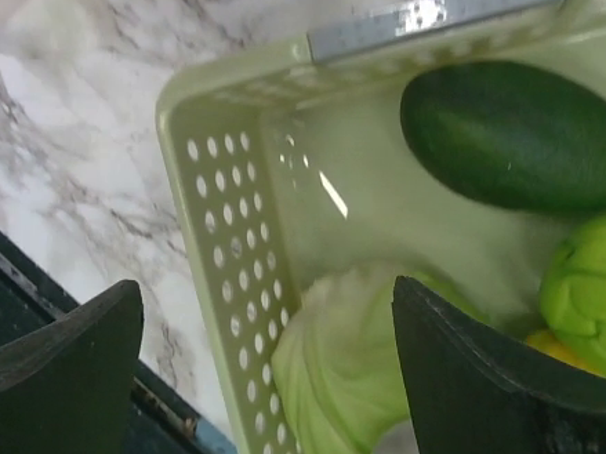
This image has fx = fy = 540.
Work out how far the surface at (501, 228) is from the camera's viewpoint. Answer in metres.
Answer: 0.25
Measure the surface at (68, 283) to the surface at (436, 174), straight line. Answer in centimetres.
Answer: 24
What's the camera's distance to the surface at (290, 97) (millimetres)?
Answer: 238
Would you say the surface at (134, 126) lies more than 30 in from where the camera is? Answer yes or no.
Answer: no
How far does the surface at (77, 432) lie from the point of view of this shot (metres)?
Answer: 0.10
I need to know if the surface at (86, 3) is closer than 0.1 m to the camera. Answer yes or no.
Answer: no
